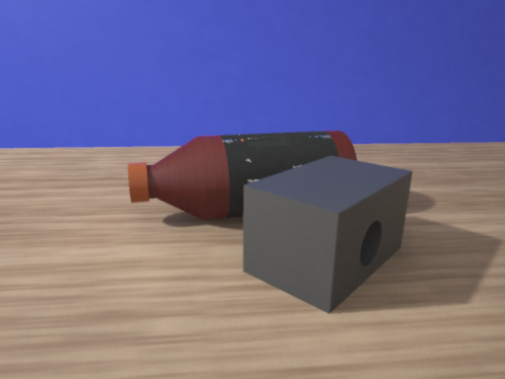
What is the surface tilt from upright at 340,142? 57°
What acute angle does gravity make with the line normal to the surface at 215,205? 67°
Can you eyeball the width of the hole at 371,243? 27 millimetres
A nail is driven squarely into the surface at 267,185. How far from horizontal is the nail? 90°
